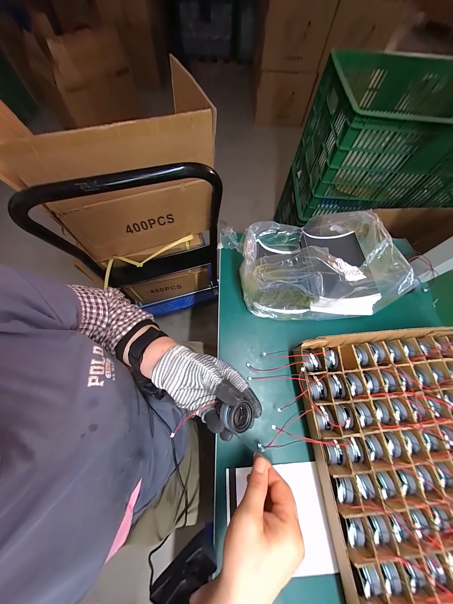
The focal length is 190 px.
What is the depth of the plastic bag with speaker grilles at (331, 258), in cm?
34.0
